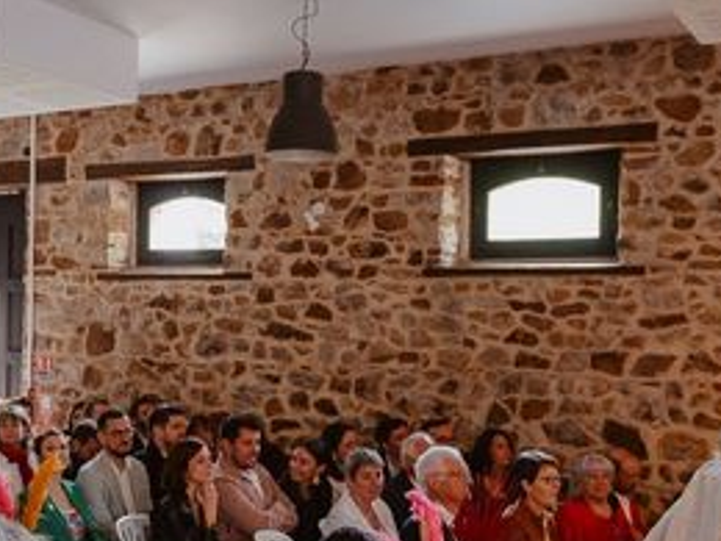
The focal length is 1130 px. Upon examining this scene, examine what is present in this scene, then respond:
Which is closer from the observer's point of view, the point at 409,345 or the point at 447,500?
the point at 447,500

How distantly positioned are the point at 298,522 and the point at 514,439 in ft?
5.15

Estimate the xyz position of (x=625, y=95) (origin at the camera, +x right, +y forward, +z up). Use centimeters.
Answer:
(144, 661, 95)

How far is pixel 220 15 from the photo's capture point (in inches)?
240

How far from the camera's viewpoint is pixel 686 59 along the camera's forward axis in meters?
6.46

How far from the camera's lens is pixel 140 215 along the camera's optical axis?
8.34 meters

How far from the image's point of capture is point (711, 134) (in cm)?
639

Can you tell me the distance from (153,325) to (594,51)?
3458 millimetres

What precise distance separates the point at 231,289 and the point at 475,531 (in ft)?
10.3

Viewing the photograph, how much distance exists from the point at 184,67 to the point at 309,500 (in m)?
2.97

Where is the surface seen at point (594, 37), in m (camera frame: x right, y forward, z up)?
(1.27, 6.59, 1.26)

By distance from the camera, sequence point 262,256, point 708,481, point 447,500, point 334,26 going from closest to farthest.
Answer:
point 708,481
point 447,500
point 334,26
point 262,256

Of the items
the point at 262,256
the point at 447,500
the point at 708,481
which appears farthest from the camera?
the point at 262,256

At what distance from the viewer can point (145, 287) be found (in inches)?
317

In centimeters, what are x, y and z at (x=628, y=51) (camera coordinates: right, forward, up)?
(145, 661, 119)

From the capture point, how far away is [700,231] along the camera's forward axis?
6385mm

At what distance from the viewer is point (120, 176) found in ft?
26.6

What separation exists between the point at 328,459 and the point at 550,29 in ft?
8.76

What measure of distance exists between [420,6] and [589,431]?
2.53m

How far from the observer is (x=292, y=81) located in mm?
5707

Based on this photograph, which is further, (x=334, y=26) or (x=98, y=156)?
(x=98, y=156)

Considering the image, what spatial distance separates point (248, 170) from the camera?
771 centimetres
